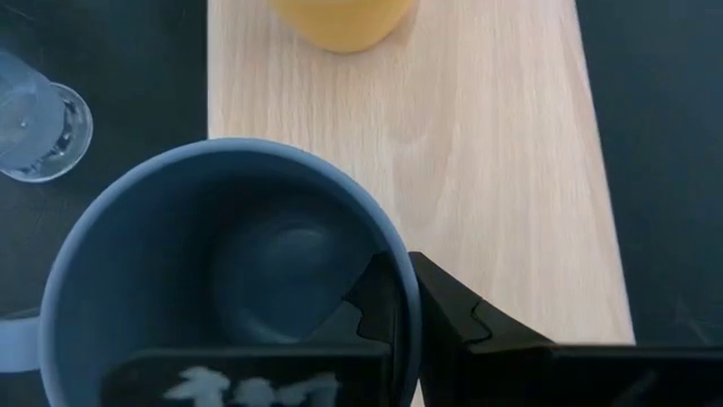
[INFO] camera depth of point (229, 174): 0.10 m
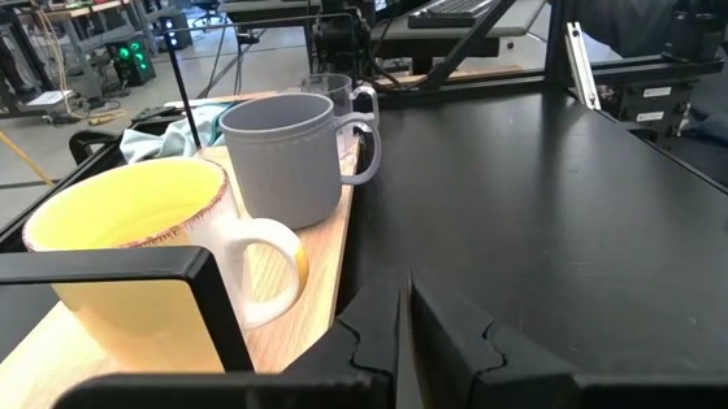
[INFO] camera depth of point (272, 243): 0.20 m
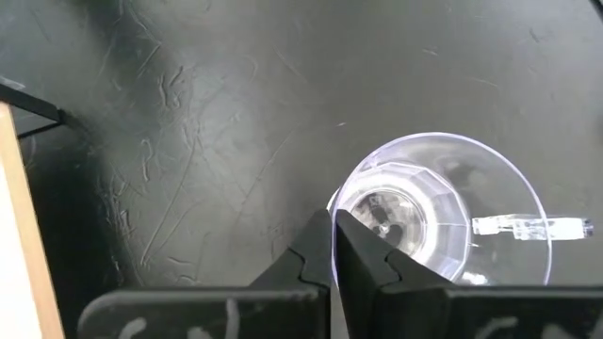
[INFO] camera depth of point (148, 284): 0.18 m
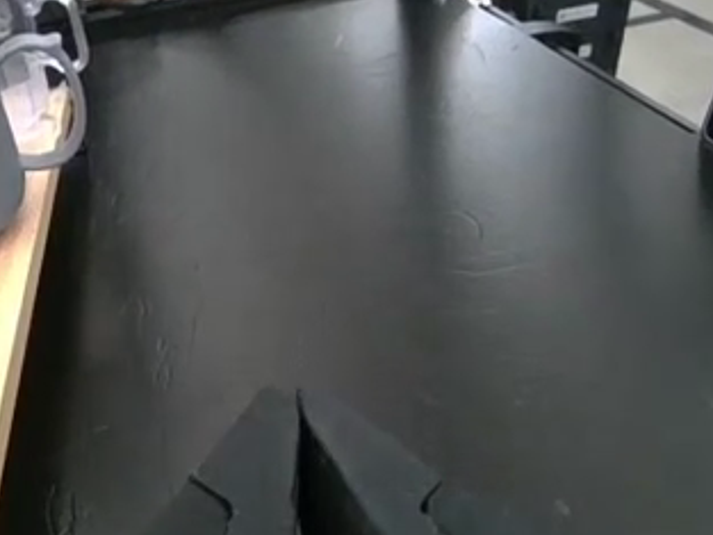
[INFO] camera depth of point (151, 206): 0.41 m
